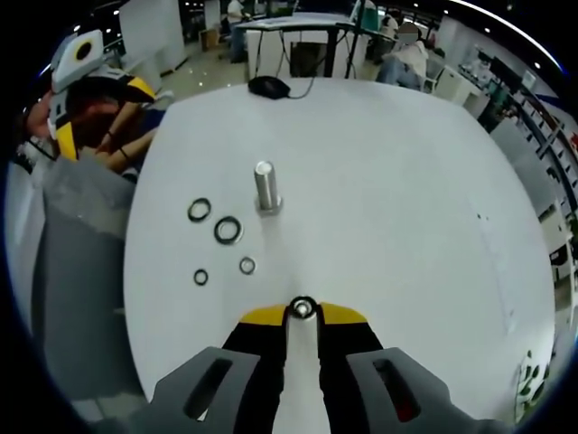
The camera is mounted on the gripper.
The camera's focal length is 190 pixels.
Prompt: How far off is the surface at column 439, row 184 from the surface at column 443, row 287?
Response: 7.1 inches.

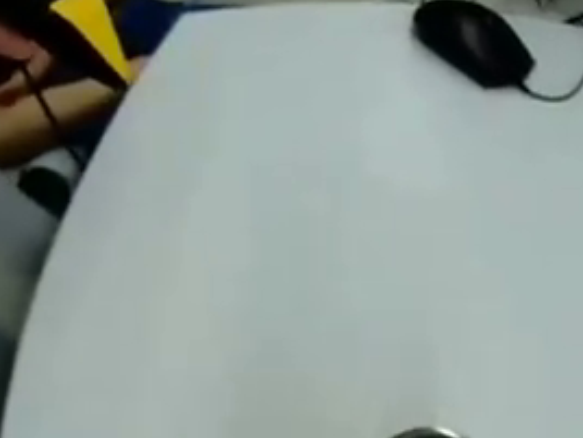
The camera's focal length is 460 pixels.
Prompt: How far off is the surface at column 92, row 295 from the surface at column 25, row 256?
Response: 3.5 inches.

